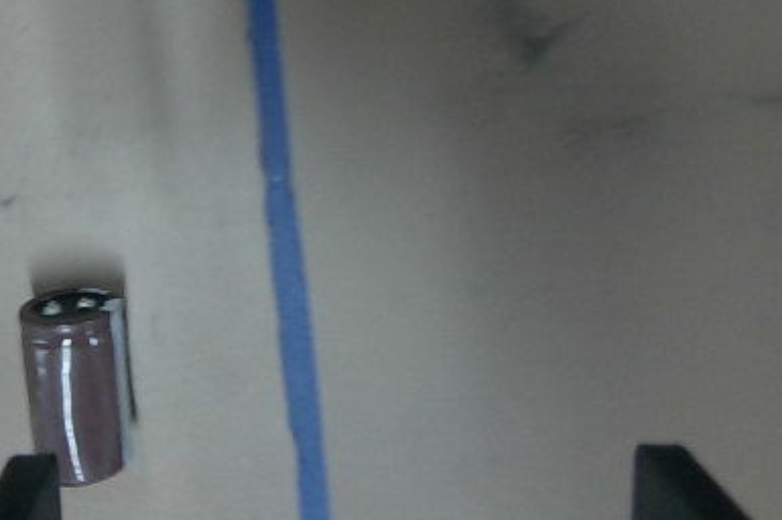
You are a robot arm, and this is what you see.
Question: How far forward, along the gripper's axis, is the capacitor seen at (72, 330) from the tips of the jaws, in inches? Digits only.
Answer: 4.2

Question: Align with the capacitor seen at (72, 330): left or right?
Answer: left

